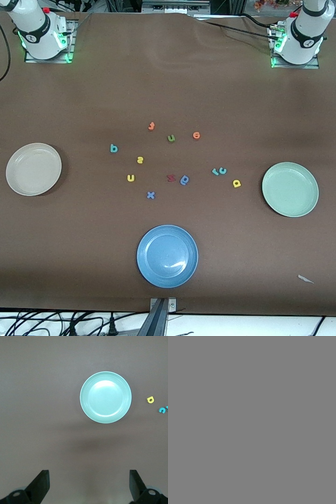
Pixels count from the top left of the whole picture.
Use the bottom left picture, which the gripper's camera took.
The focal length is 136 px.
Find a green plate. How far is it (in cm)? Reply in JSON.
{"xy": [105, 397], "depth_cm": 53.7}
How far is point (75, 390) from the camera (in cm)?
53.7
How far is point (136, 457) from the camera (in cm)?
60.0
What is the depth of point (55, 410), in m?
0.55
